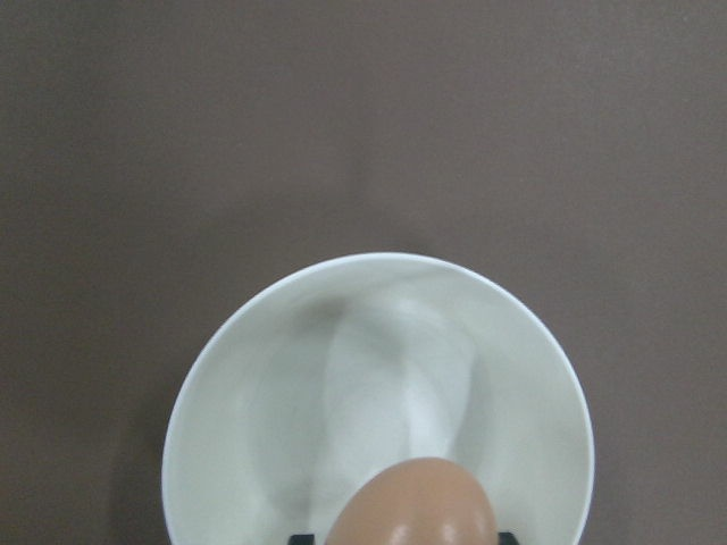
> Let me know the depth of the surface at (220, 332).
About 0.14 metres.
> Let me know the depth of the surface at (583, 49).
About 0.20 metres.
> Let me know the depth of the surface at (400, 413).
About 0.19 metres.
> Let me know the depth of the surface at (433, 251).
About 0.19 metres.
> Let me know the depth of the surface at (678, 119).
About 0.20 metres.
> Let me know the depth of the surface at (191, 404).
About 0.15 metres.
